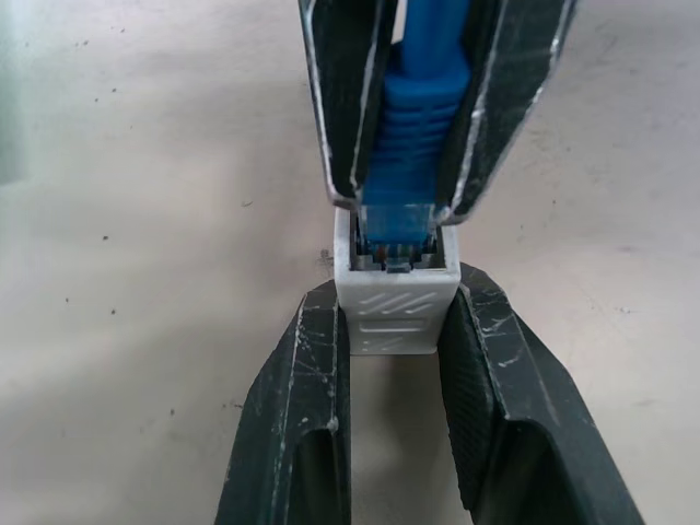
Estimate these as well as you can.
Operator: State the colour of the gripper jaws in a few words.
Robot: Black with pale scuff marks
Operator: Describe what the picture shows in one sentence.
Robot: Two black grippers hold a blue network cable plug and a white coupler together, with the plug at the coupler's opening, above a pale, speckled surface.
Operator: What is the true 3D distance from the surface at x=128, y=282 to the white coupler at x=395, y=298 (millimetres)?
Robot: 66
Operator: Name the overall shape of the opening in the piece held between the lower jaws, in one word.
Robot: Rectangular
